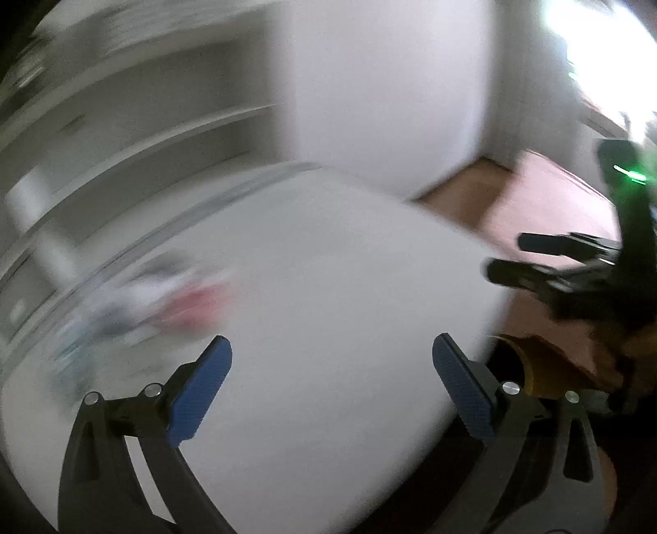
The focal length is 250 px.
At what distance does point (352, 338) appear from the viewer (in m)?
0.202

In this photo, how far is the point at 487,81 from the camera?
1.457 metres

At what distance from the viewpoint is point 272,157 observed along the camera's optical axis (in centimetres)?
49.0

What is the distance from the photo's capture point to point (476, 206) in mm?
1588

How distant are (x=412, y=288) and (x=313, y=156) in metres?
0.668

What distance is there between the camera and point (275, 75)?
35.4cm

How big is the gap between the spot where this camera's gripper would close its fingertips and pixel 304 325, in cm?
8.5

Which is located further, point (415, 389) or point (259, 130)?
point (259, 130)

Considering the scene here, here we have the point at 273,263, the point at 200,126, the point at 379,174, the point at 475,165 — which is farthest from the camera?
the point at 475,165

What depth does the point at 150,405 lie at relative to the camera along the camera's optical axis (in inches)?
2.10

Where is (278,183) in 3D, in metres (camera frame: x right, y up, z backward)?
(-0.085, 0.139, -0.396)

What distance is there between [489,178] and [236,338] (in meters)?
2.587

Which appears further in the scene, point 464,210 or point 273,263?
point 464,210

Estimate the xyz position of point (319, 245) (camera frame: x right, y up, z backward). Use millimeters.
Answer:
(-11, 25, -283)

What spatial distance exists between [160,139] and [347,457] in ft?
1.470

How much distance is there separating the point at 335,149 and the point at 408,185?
2.272 feet

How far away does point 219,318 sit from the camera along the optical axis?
0.215m

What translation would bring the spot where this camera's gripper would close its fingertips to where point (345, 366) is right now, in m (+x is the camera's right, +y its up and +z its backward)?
(0.012, -0.041, -0.054)

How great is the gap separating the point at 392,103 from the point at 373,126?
163 millimetres

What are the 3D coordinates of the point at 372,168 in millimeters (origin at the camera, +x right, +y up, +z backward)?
(185, 431, -1026)

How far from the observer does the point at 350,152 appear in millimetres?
879

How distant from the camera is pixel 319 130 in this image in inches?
28.56

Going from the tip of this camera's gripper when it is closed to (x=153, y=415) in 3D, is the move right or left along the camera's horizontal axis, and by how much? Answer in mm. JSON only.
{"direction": "left", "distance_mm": 50}

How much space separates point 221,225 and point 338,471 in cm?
31.0

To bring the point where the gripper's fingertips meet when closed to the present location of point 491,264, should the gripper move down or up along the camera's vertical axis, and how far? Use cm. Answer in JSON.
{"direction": "up", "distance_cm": 3.7}

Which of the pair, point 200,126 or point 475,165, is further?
point 475,165

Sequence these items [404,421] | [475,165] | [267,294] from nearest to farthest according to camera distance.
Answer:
[404,421] < [267,294] < [475,165]
